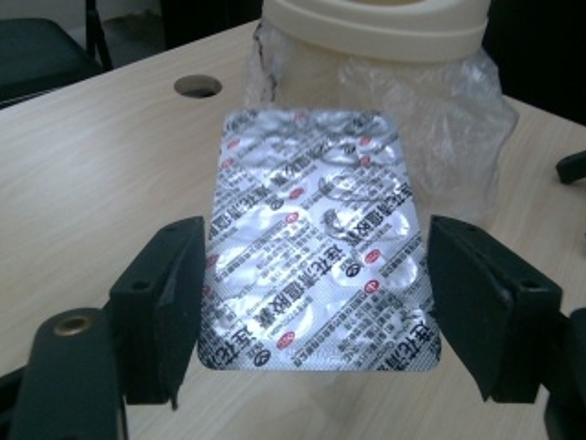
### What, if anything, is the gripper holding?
It is holding a silver foil blister pack with printed text between its black fingers.

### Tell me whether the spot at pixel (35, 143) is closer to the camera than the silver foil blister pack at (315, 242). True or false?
false

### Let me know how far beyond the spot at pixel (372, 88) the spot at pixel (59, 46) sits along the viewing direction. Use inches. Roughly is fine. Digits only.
27

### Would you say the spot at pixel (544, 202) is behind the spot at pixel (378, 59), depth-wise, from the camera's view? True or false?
true

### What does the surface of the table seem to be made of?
Light-coloured wood or wood laminate

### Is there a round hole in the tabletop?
Yes, there is.

